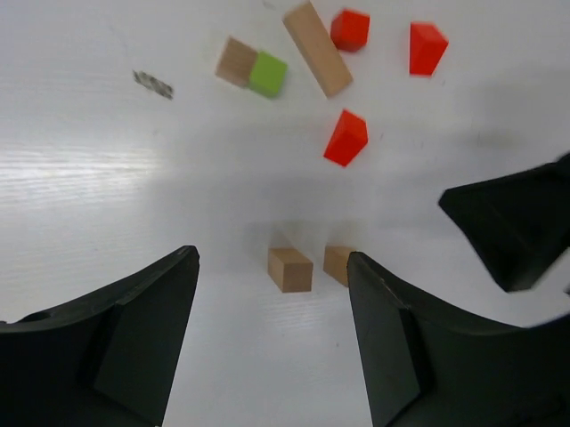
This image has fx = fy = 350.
State whether the tan block @ (238, 57) lies to the right or left of the red block @ (349, 138) as seen in the image. -> left
With the gripper fingers opening to 4 cm, is the red block @ (349, 138) too wide to fit between them? Answer yes or no. -> no
As the frame is displayed, does the tan cube @ (289, 269) sit down or up from the red block @ (349, 138)? -> down
relative to the red block @ (349, 138), is the tan block @ (238, 57) down or up in the photo -> up
Given a 6 cm finger opening, is the tan block @ (238, 57) too wide? Answer yes or no. -> no
